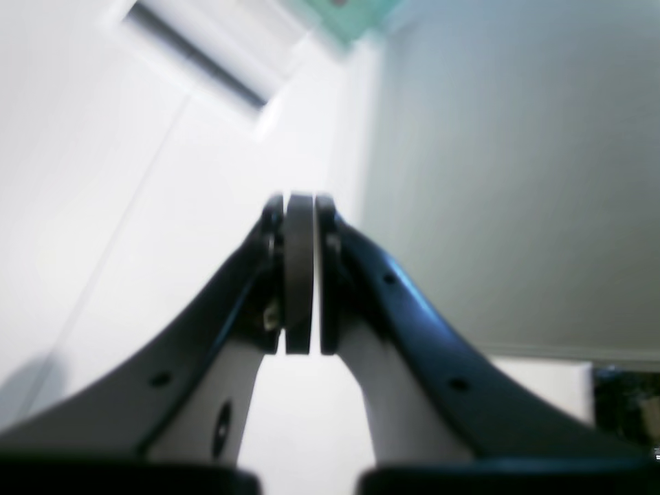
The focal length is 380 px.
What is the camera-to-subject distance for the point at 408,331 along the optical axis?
2.72 inches

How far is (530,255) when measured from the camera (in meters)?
0.408

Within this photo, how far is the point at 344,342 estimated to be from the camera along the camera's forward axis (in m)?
0.095

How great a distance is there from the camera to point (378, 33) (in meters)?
0.846

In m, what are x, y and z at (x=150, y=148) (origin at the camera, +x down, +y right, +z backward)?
(-0.119, -0.217, -0.443)

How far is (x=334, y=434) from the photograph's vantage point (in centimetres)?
53.5

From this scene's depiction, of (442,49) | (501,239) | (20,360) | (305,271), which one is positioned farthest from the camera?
(442,49)

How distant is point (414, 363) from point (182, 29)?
22.74 inches

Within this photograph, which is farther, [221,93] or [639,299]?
[221,93]

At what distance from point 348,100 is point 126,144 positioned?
441 millimetres

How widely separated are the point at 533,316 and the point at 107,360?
0.425 metres

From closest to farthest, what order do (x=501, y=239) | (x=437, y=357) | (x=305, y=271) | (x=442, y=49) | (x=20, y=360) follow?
(x=437, y=357), (x=305, y=271), (x=20, y=360), (x=501, y=239), (x=442, y=49)

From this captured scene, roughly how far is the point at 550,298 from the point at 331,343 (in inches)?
13.85

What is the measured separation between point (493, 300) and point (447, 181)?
7.29 inches

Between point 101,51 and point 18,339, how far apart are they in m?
0.332

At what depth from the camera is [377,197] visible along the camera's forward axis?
2.051 feet

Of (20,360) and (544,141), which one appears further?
(544,141)

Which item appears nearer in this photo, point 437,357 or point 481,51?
point 437,357

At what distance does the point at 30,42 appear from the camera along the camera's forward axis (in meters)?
0.377

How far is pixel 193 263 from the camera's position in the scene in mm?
446

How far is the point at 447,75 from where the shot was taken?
0.616m

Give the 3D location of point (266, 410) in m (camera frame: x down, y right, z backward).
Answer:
(0.205, -0.081, -0.471)

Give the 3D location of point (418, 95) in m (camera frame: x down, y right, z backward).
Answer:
(-0.259, 0.149, -0.651)
